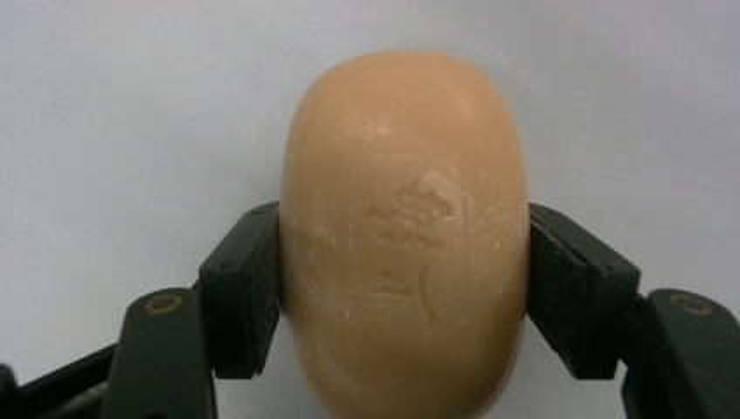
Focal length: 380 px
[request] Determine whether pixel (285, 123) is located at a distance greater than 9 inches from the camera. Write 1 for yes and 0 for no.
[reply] 0
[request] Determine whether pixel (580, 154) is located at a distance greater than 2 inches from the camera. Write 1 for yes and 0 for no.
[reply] 1
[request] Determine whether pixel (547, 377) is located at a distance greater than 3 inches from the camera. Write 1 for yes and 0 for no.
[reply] 1
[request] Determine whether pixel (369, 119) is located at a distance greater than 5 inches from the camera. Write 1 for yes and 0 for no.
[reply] 0
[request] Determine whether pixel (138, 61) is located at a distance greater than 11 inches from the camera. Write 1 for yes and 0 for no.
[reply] 0
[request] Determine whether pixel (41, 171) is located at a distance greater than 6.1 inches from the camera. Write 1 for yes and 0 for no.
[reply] 0
